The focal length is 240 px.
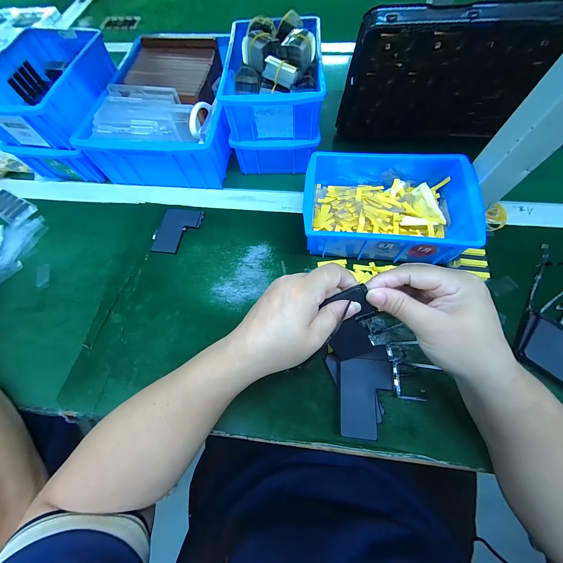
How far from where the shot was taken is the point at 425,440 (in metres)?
0.24

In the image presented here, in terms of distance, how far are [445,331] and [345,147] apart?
17.44 inches

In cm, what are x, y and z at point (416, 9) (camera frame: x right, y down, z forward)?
(11.0, -22.2, 19.4)

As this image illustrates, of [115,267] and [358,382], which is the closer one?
[358,382]

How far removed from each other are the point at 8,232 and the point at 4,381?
239mm

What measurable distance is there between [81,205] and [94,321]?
22.3 centimetres

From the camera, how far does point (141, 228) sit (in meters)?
0.36

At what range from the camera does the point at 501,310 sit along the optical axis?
0.969 feet

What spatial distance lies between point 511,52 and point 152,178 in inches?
18.32

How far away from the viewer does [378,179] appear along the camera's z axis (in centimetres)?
34.6

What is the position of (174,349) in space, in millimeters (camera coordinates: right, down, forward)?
(-131, 83, 289)

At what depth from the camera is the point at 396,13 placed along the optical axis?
19.4cm

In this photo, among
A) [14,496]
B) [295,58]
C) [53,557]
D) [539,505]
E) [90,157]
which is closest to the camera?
[53,557]

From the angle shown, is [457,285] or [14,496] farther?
[14,496]

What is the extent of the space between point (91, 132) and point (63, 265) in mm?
200

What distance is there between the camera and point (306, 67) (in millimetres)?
318

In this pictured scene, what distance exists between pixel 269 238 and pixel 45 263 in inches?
13.00

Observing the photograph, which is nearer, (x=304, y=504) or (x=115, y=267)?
(x=304, y=504)

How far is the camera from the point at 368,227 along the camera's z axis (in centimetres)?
31.7

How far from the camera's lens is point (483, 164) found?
0.28 meters

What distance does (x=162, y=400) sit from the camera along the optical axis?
196 millimetres

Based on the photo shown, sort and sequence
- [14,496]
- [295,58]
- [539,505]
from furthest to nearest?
[295,58], [14,496], [539,505]

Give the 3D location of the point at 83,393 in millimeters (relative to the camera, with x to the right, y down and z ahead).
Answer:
(-228, 129, 273)
